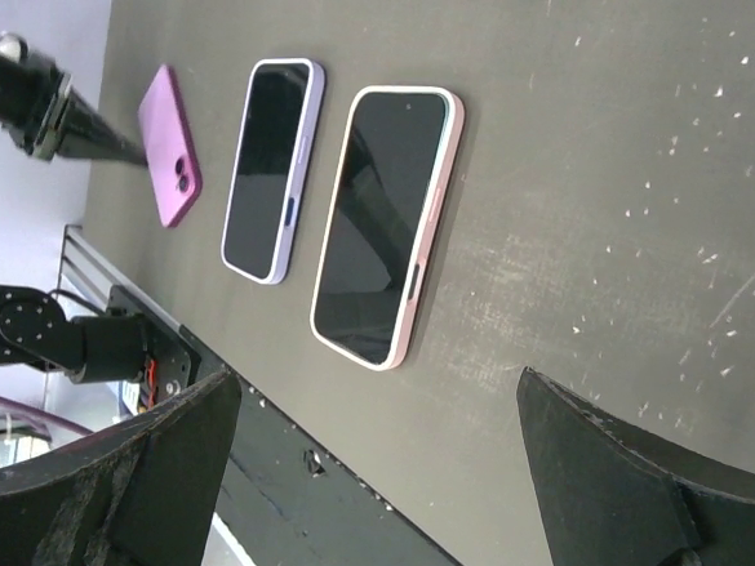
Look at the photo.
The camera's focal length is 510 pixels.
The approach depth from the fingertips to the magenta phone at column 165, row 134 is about 350 mm.
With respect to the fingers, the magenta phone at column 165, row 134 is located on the left.
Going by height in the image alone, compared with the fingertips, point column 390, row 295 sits higher.
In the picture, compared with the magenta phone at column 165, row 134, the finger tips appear lower.
